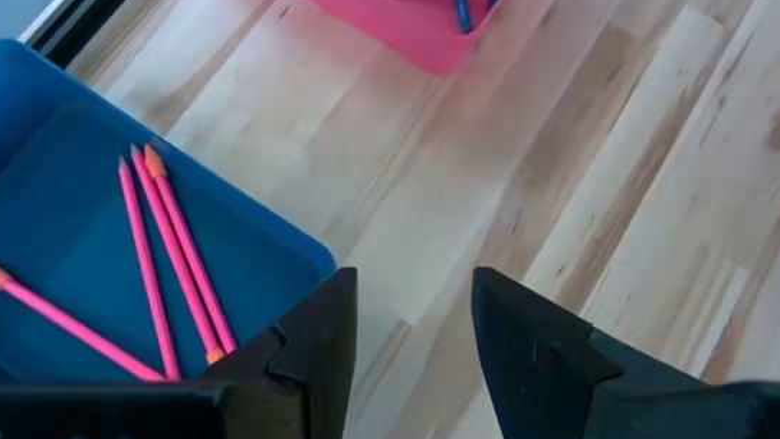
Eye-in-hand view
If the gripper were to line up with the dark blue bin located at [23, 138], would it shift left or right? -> left
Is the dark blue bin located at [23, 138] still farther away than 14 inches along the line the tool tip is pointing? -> no
